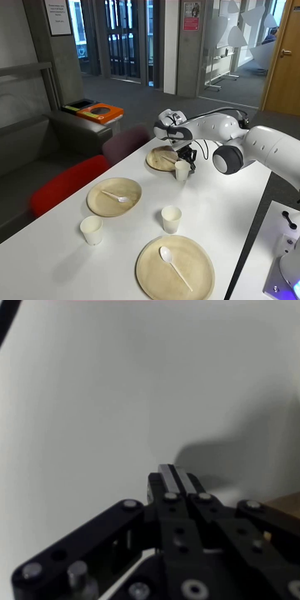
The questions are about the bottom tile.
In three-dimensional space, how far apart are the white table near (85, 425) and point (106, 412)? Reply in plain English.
Going straight from the white table near (85, 425) to point (106, 412) covers 1.8 cm.
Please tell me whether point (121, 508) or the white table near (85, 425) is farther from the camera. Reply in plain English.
Checking point (121, 508) against the white table near (85, 425), the farther from the camera turns out to be the white table near (85, 425).
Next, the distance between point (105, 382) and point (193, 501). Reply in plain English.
A string stretched from point (105, 382) to point (193, 501) would measure 11.3 cm.
